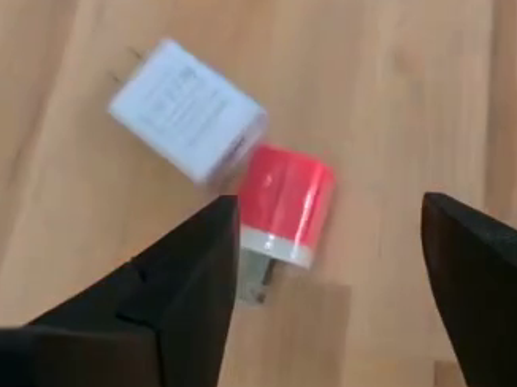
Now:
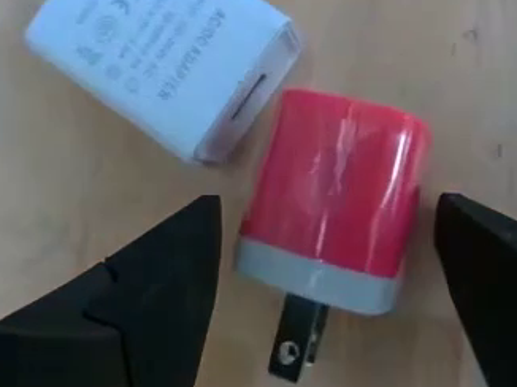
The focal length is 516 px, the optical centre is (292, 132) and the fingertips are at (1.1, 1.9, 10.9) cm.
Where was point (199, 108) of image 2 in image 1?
[208, 153]
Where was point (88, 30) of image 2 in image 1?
[147, 107]
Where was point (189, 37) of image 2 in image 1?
[205, 115]
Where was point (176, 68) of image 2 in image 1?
[197, 131]
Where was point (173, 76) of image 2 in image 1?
[195, 135]
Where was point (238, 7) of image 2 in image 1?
[234, 101]
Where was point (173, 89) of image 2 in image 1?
[194, 142]
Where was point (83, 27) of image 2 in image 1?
[144, 105]
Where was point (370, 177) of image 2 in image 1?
[302, 193]
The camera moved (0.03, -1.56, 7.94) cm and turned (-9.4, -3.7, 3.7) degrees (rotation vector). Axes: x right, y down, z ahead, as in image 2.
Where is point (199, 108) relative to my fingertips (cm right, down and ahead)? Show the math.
Same point in image 1: (208, 153)
Lens distortion: small
With the camera's turn undone = (208, 153) rotated by (9.4, 3.7, -3.7) degrees = (240, 73)
Shift in x = 240 - 199 = 41 px
Pixels from centre = 240 - 292 = -52 px
Depth = (focal length * move right - pixels from centre * move ahead) / shift = (516 * 0.03 - (-52) * 7.94) / 41 = (15.48 - (-412.88)) / 41 = 428.36 / 41 = 10.4 cm
Right of the camera = (x - centre x) * depth / focal length = (199 - 292) * 10.4 / 516 = -1.9 cm
Down from the camera = (y - centre y) * depth / focal length = (108 - 132) * 10.4 / 516 = -0.5 cm
Offset = (right, down, depth) - fingertips = (-1.9, -0.5, 10.4) - (1.1, 1.9, 10.9) = (-3.0, -2.4, -0.5) cm
Would closing now pinch that exact spot? no
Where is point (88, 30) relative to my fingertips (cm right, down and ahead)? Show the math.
Same point in image 1: (147, 107)
Lens distortion: small
With the camera's turn undone = (147, 107) rotated by (9.4, 3.7, -3.7) degrees = (176, 30)
Shift in x = 176 - 88 = 88 px
Pixels from centre = 176 - 292 = -116 px
Depth = (focal length * move right - pixels from centre * move ahead) / shift = (516 * 0.03 - (-116) * 7.94) / 88 = (15.48 - (-921.04)) / 88 = 936.52 / 88 = 10.6 cm
Right of the camera = (x - centre x) * depth / focal length = (88 - 292) * 10.6 / 516 = -4.2 cm
Down from the camera = (y - centre y) * depth / focal length = (30 - 132) * 10.6 / 516 = -2.1 cm
Offset = (right, down, depth) - fingertips = (-4.2, -2.1, 10.6) - (1.1, 1.9, 10.9) = (-5.3, -4.0, -0.3) cm
Would closing now pinch that exact spot? no
